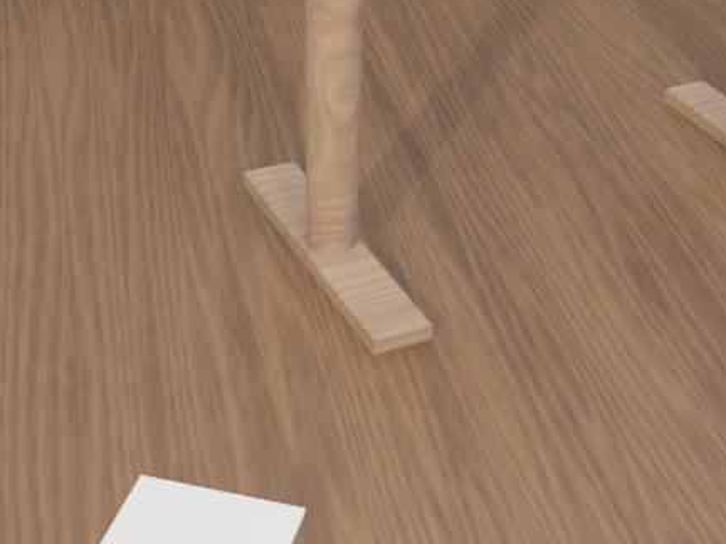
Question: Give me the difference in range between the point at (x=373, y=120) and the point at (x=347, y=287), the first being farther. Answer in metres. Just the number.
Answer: 0.164

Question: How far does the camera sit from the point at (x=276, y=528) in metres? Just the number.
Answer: 0.483

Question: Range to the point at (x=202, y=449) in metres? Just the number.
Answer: 0.522

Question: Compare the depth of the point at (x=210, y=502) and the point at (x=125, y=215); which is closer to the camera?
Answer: point at (x=210, y=502)

